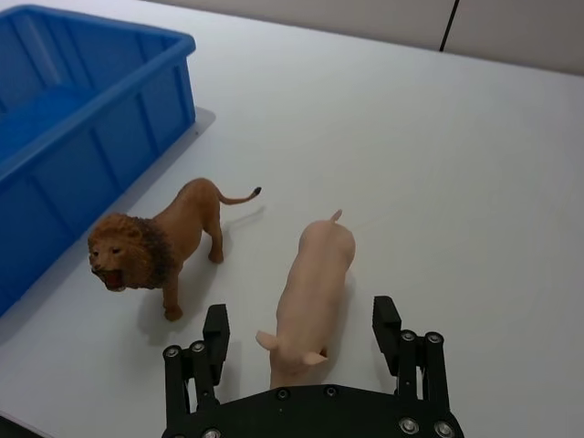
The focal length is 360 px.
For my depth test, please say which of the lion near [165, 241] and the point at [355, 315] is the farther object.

The point at [355, 315].

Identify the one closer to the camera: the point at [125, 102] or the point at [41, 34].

That's the point at [125, 102].

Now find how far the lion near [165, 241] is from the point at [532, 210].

Just about 25.7 centimetres.

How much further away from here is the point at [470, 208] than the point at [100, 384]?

Around 8.9 centimetres deeper.

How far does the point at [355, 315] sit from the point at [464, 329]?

approx 6.2 centimetres

